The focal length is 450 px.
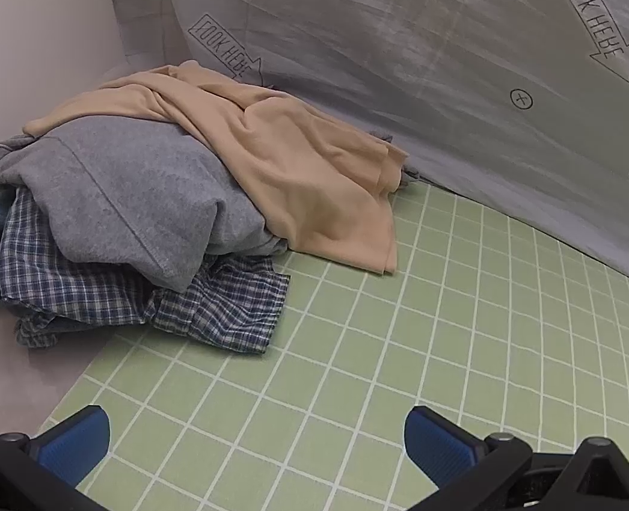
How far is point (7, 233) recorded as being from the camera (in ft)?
1.011

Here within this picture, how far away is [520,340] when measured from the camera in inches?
15.65

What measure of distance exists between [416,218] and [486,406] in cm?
25.8

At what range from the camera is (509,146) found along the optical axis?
53.4cm

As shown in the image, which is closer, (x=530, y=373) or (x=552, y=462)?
(x=552, y=462)

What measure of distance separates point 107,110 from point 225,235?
7.05 inches

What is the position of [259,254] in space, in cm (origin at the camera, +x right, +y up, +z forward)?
(-5.4, 0.1, 43.8)

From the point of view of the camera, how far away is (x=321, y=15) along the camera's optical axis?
0.531 m

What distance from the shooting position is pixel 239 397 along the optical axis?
1.050 ft

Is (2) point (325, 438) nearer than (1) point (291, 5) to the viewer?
Yes

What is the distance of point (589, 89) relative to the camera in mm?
430

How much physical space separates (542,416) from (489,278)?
170 mm

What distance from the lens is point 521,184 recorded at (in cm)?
55.5

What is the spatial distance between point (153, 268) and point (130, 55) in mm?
518

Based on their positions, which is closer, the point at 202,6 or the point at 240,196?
the point at 240,196

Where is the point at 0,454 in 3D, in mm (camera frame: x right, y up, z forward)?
(-62, -39, 66)

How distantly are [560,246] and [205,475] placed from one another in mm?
508

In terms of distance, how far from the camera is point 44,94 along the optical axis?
0.520 m

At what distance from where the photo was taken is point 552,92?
45.8 cm

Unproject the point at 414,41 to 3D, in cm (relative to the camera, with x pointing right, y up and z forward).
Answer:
(12.9, 26.6, 50.4)

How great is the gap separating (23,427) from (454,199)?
55.1cm

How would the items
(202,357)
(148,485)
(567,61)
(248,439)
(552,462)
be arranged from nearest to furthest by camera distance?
(552,462) < (148,485) < (248,439) < (202,357) < (567,61)

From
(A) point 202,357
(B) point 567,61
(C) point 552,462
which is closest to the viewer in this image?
(C) point 552,462
